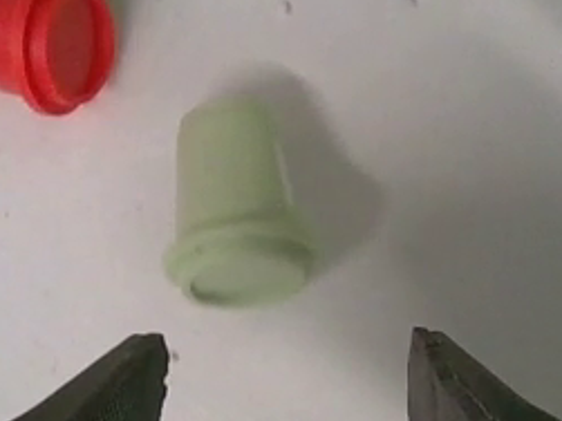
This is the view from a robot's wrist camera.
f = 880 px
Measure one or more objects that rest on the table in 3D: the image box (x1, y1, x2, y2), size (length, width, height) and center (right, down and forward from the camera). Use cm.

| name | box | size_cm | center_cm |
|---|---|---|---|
| light green cup | [166, 99, 316, 309] | [4.5, 3.1, 3.3] | [-0.8, -0.1, 20.7] |

